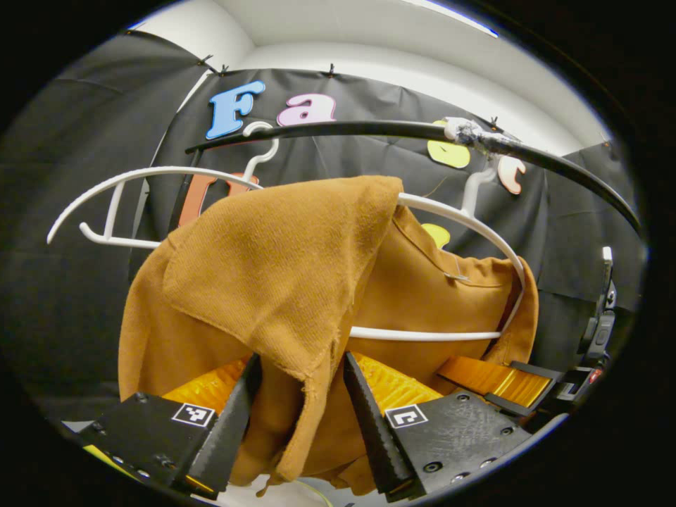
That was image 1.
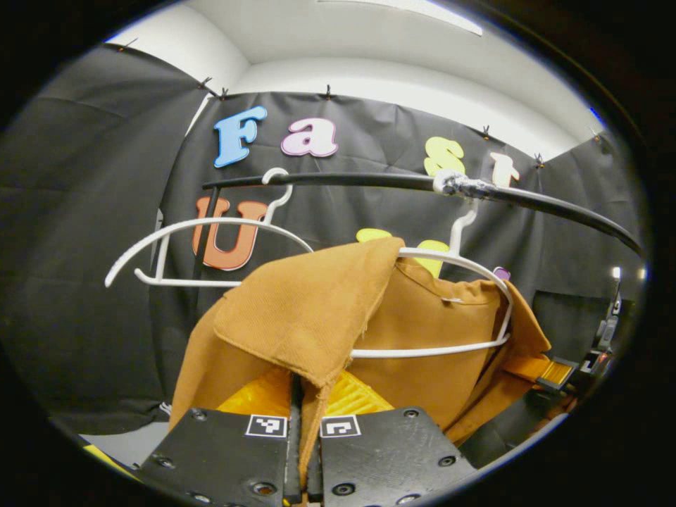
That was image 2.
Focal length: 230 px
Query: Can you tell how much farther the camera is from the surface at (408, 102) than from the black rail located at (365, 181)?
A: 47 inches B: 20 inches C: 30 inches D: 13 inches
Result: B
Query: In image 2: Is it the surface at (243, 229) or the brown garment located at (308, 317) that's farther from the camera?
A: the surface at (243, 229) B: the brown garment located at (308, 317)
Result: A
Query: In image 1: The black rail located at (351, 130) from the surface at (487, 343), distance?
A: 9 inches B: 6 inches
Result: A
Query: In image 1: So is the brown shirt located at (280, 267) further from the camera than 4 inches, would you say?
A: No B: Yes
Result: A
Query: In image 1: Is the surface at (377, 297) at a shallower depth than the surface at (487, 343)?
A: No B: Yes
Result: B
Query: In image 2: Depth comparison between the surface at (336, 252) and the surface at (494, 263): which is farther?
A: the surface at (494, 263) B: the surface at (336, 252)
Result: A
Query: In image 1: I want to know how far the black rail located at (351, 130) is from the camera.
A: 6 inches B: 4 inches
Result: A
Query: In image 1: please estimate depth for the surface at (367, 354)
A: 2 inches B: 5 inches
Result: B
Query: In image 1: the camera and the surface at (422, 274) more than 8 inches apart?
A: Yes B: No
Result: B
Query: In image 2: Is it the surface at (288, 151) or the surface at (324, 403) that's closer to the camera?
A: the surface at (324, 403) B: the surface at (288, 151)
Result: A
